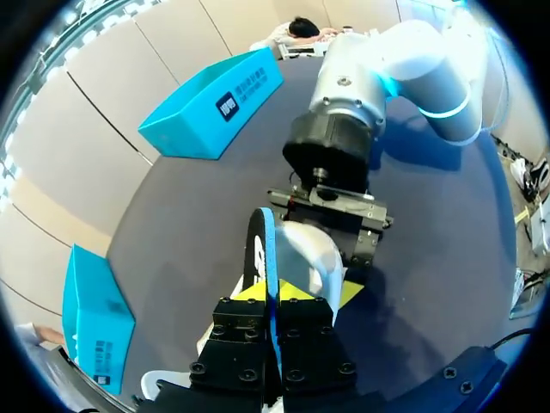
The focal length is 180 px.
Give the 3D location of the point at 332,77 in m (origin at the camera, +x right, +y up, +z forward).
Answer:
(0.067, 0.154, 0.159)

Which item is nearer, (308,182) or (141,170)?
(308,182)

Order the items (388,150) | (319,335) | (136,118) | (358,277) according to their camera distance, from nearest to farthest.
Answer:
(319,335), (358,277), (388,150), (136,118)

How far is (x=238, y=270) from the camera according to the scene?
0.789ft

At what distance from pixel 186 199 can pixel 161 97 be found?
5.402ft

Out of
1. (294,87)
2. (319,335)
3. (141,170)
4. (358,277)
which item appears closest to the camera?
(319,335)

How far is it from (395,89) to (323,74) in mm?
98

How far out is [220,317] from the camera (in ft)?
0.24

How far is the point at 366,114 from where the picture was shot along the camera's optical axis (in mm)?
153

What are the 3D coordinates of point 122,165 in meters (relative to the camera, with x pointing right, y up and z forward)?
(-1.319, 0.394, 1.141)

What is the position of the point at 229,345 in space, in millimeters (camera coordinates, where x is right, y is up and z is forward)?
(-18, -56, 59)

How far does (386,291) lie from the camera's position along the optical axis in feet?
0.54

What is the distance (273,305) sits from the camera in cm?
9.6

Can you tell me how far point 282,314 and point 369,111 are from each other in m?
0.19

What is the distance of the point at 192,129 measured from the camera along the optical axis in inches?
11.74

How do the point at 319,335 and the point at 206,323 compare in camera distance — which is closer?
the point at 319,335

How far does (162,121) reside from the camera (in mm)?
299

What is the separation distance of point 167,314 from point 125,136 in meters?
1.60

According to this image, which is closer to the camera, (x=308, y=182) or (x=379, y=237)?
(x=308, y=182)

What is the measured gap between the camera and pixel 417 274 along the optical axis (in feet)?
0.52

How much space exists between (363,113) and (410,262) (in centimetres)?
18.0

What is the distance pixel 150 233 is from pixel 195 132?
24.7cm

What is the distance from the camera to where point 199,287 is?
24.6 cm
